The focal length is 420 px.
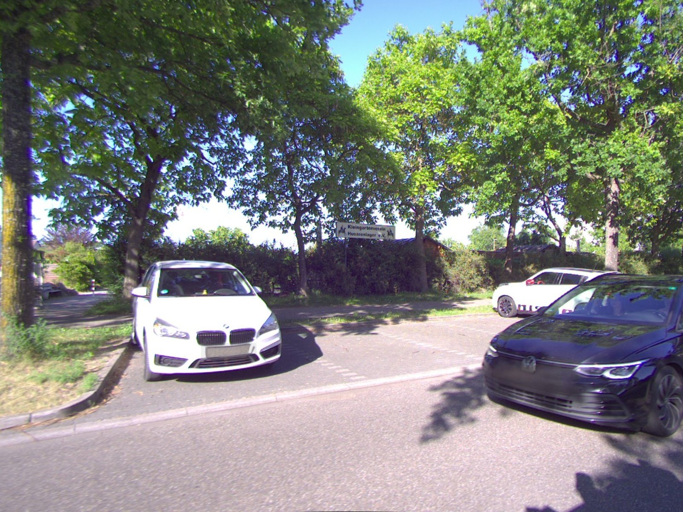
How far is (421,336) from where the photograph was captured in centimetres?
902

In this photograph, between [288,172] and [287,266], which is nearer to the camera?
[287,266]

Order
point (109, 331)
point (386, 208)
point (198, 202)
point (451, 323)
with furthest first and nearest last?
point (386, 208)
point (198, 202)
point (451, 323)
point (109, 331)

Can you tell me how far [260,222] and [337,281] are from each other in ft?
15.6

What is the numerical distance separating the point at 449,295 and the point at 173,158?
38.3 ft

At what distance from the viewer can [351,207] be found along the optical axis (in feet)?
65.7

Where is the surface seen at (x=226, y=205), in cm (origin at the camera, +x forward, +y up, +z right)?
(1754, 199, -478)

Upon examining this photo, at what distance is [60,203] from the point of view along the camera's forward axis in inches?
592

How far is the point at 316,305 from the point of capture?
13527mm

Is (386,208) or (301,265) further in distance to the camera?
(386,208)

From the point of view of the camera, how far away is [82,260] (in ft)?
97.1

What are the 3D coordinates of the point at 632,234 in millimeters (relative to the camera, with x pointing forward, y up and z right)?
(32968, 1624, 23191)

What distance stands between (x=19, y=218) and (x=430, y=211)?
19784 mm

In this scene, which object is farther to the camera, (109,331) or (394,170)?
(394,170)

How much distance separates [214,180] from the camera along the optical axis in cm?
1713

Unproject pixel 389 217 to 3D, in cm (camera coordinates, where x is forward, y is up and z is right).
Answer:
(2201, 195, 254)

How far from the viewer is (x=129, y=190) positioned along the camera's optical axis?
16.1 m

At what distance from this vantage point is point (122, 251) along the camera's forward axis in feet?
45.7

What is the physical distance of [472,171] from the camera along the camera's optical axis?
1632cm

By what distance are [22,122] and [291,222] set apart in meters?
11.2

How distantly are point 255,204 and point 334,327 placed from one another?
34.5 feet

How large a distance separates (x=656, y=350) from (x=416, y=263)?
15.3m

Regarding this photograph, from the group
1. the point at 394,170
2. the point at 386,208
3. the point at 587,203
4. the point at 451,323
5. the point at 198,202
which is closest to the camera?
the point at 451,323
